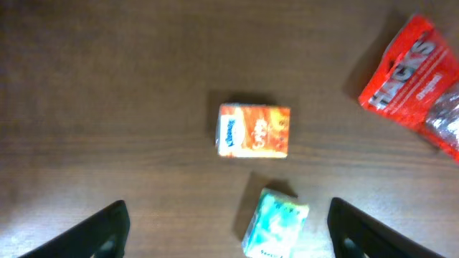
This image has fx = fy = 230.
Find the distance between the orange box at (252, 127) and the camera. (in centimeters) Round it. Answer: Maybe 25cm.
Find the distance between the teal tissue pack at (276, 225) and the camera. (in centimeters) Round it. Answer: Maybe 25cm.
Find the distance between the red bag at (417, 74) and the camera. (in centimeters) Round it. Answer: Maybe 26cm.
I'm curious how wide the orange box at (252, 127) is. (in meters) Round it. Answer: Maybe 0.08m.
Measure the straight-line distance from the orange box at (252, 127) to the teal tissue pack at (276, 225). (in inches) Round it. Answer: About 4in.
